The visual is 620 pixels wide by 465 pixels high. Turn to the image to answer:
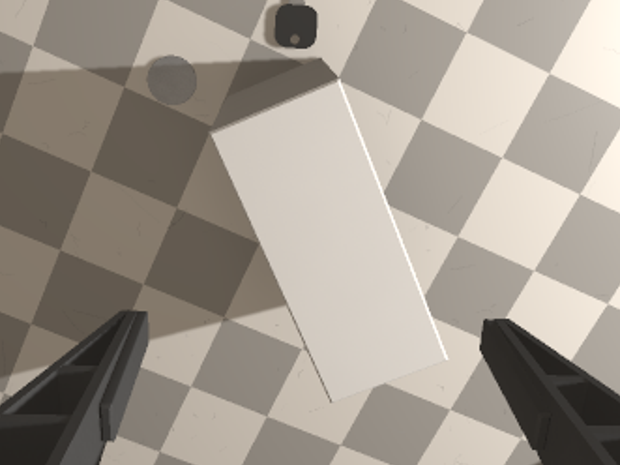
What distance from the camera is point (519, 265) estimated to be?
323mm

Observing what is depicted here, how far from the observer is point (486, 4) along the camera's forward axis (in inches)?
11.11

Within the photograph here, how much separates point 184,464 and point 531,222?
215mm

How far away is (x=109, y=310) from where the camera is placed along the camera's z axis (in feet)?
1.051

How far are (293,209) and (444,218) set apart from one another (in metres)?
0.120

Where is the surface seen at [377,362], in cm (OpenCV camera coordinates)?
(2.3, 4.5, 23.5)

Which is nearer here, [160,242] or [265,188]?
[265,188]

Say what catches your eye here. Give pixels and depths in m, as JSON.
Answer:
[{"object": "key", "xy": [296, 8], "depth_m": 0.276}, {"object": "box", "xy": [326, 229], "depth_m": 0.218}, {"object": "coin", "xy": [171, 79], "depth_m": 0.284}]

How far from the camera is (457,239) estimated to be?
0.317 meters

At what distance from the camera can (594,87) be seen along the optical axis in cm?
29.6

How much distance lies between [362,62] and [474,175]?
74mm

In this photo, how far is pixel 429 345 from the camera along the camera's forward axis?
23.3 centimetres

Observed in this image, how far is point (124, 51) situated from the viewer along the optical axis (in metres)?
0.281

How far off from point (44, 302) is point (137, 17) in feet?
0.471

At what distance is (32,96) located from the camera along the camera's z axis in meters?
0.285

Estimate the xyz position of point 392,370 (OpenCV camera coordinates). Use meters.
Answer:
(0.029, 0.048, 0.236)
